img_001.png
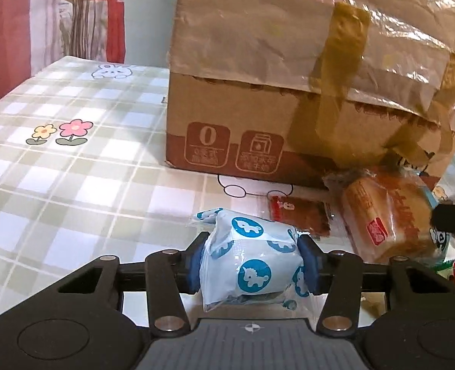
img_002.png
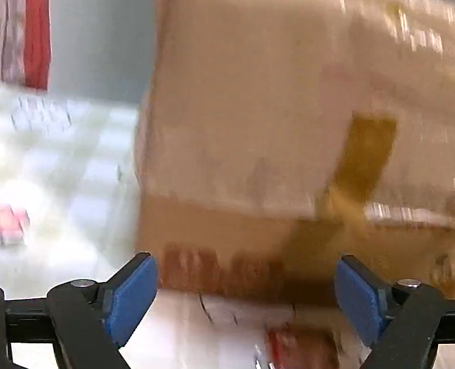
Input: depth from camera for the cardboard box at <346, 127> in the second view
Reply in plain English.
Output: Somewhere near 8.9 inches.
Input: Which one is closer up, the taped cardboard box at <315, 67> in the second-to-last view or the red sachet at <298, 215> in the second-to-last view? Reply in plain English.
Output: The taped cardboard box is closer.
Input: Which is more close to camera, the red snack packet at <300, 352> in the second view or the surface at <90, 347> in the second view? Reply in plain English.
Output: It's the surface at <90, 347> in the second view.
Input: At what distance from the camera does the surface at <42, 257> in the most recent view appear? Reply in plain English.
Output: The camera is 12.4 inches from the surface at <42, 257> in the most recent view.
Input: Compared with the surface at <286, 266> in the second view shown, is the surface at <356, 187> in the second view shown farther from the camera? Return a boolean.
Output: false
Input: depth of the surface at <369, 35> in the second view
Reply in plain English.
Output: Roughly 7.8 inches from the viewpoint.
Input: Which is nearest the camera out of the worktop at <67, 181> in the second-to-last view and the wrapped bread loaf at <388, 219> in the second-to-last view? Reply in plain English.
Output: The wrapped bread loaf, it seems.
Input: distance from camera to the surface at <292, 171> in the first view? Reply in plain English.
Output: About 10.0 inches.
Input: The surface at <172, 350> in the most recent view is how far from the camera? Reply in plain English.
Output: It's about 10.8 inches away.
